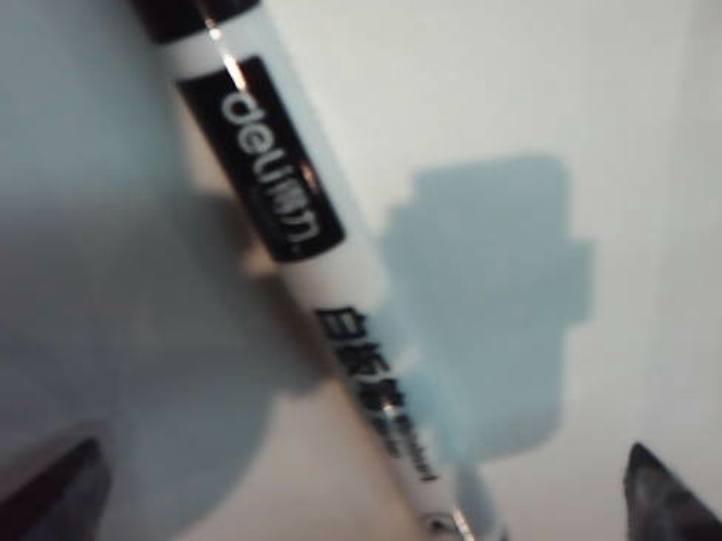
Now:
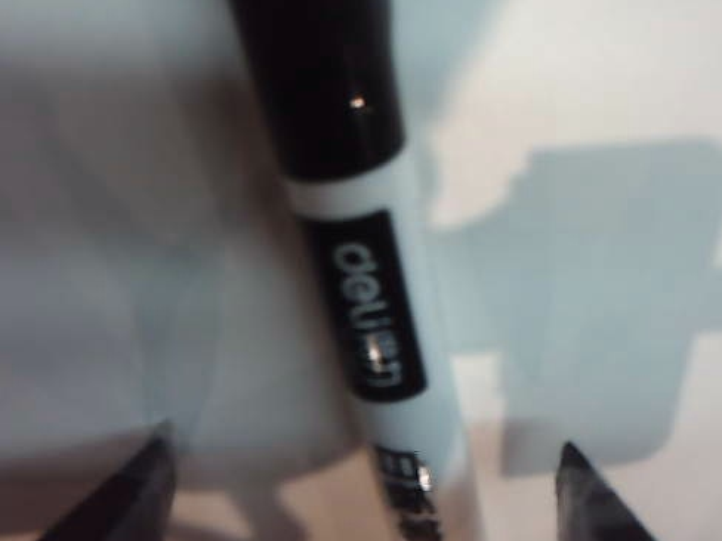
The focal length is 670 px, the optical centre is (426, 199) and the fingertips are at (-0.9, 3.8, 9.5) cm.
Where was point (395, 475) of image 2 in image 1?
[342, 336]
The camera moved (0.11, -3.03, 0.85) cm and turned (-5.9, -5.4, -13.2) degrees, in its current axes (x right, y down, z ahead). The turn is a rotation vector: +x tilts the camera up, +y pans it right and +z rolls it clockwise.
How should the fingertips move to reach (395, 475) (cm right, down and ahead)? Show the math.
In image 1: (342, 336)
Lens distortion: small
With the camera's turn undone = (342, 336) rotated by (5.9, 5.4, 13.2) degrees = (385, 250)
Disparity in y = 250 - 475 = -225 px
Pixels from centre = 250 - 199 = 51 px
Depth = (focal length * move down - pixels from centre * move ahead) / disparity = (670 * (-3.03) - 51 * 0.85) / (-225) = (-2030.1 - 43.35) / (-225) = -2073.45 / (-225) = 9.2 cm
Right of the camera = (x - centre x) * depth / focal length = (395 - 426) * 9.2 / 670 = -0.4 cm
Down from the camera = (y - centre y) * depth / focal length = (475 - 199) * 9.2 / 670 = 3.8 cm
From the fingertips = (right, down, depth) - fingertips = (-0.4, 3.8, 9.2) - (-0.9, 3.8, 9.5) = (0.5, 0.0, -0.3) cm
Between the fingers? yes
